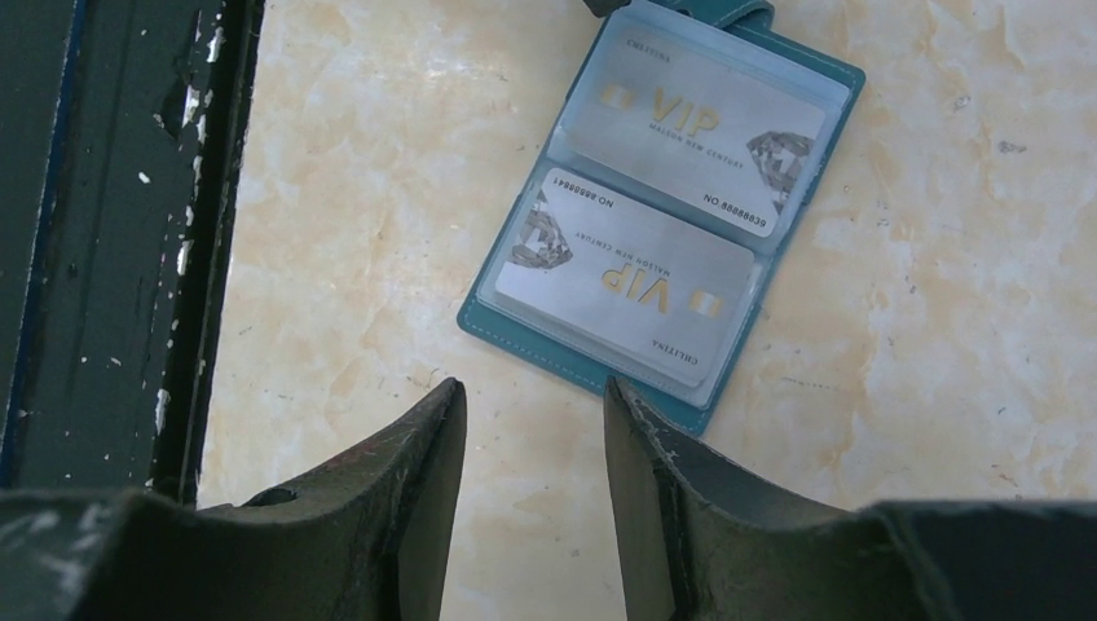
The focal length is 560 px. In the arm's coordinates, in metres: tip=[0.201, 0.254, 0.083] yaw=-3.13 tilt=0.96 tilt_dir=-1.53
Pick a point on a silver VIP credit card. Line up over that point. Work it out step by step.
Silver VIP credit card: at (638, 278)
Going straight down, the gripper lands at: (543, 382)
Gap right in the image ≈ 0.035 m
Gap up in the image ≈ 0.040 m
Image right, in the arm's axes = (cos(yaw), sin(yaw)) = (cos(-3.13), sin(-3.13)) = (-1.000, -0.012)
Image up, in the arm's axes = (-sin(yaw), cos(yaw)) = (0.012, -1.000)
Move = gap right × image right + gap up × image up = 0.035 × (-1.000, -0.012) + 0.040 × (0.012, -1.000) = (-0.035, -0.040) m
Target = tip + move = (0.201, 0.254) + (-0.035, -0.040) = (0.166, 0.214) m
Length of the move = √((-0.035)² + (-0.040)²) = 0.053 m
Already lined up (within 0.02 m)? 0.053 ≥ 0.02, so no
